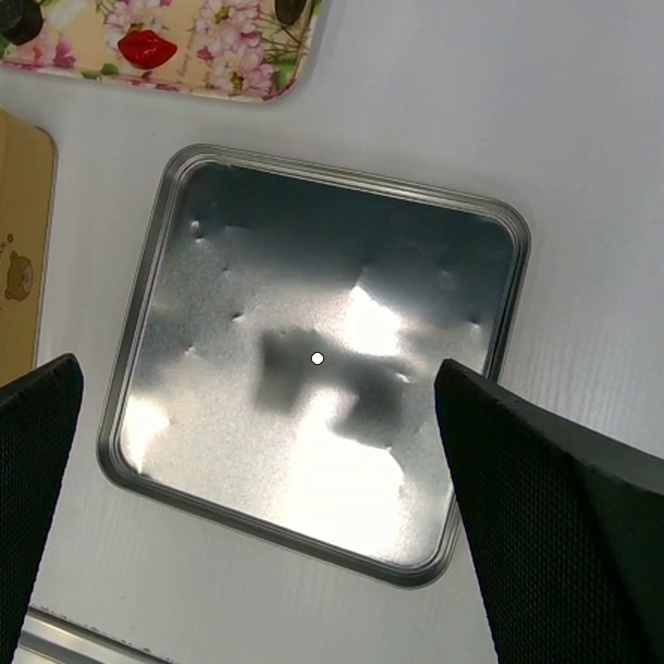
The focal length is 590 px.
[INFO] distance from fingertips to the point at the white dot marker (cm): 15
